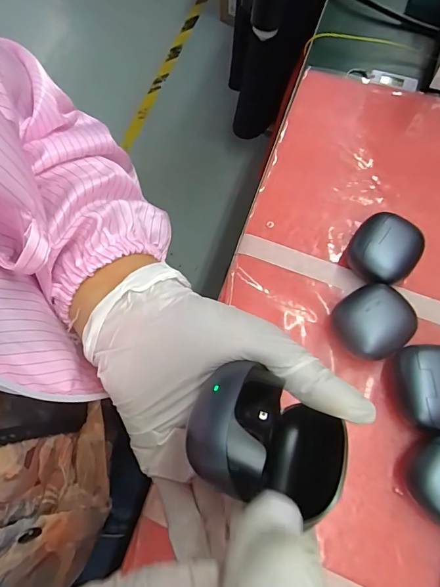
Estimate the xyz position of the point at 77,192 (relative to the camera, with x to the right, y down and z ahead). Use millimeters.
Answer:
(-79, -56, 221)

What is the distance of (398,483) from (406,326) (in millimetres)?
105

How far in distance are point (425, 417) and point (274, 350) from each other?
0.15m

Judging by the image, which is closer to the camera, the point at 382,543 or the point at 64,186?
the point at 64,186

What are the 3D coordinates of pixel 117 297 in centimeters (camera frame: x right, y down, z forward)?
(-5.0, 0.2, 19.2)

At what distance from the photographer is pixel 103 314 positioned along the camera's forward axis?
7.59 inches

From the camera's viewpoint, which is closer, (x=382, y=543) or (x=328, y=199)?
(x=382, y=543)

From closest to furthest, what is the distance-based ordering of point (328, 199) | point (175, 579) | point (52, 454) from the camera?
point (175, 579) < point (52, 454) < point (328, 199)

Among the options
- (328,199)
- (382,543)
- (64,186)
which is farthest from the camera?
(328,199)

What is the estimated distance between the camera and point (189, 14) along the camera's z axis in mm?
1713

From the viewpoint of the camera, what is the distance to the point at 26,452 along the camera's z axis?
0.17m

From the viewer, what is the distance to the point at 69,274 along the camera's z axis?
20.8 centimetres

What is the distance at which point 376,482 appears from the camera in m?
0.27

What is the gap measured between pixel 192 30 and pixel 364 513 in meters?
1.86

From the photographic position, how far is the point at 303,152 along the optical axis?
0.37 meters

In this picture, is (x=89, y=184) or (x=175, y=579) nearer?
(x=175, y=579)

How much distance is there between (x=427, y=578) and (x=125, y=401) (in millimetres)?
219

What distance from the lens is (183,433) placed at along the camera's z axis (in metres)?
0.19

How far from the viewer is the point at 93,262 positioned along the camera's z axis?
20.5 cm

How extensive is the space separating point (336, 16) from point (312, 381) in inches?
18.92

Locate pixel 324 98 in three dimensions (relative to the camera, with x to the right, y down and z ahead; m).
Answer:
(0.105, -0.196, 0.400)

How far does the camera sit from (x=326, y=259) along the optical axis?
32.7 cm

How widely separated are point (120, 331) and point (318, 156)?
27.3cm
